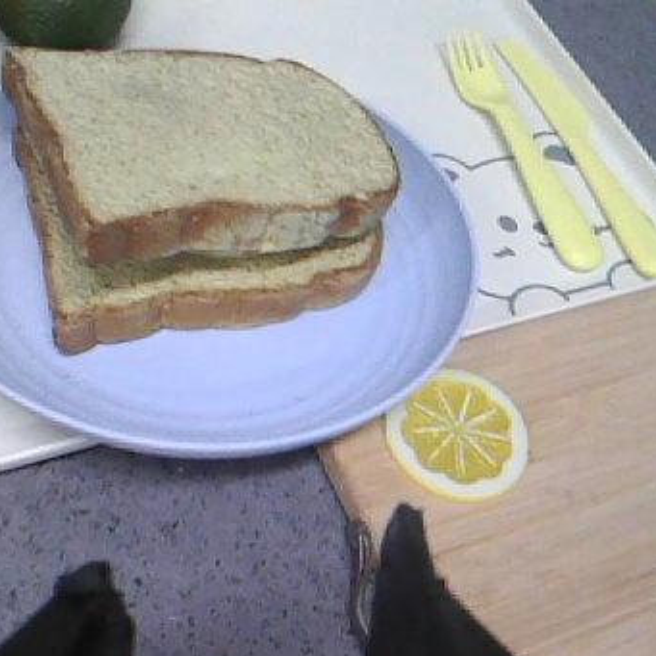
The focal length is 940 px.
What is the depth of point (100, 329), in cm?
35.4
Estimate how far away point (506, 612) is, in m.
0.330
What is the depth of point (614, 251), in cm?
45.5
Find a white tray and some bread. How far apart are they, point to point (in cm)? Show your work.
White tray: at (379, 52), depth ≈ 50.6 cm
Bread: at (176, 152), depth ≈ 34.4 cm
Difference in the image plane ≈ 13.6 cm
Depth difference = 50.6 − 34.4 = 16.2 cm
Total distance = √(difference in the image plane² + depth difference²) = √(13.6² + 16.2²) = 21.2 cm
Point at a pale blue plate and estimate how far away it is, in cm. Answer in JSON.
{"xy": [295, 383], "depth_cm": 36.5}
